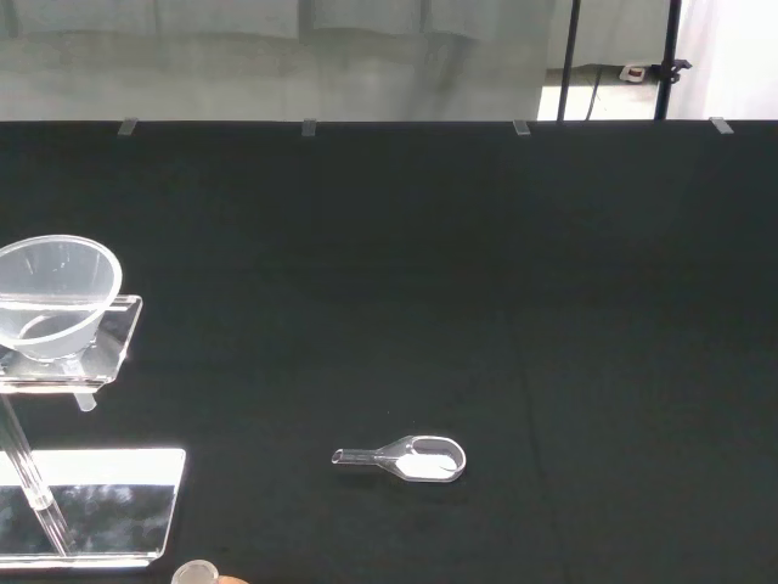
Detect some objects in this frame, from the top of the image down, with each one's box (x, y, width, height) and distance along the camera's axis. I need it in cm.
1. small translucent cup: [0, 235, 122, 126]; 45.8 cm
2. clear acrylic stand: [0, 235, 185, 334]; 45.2 cm
3. clear plastic scoop: [332, 436, 134, 47]; 59.5 cm

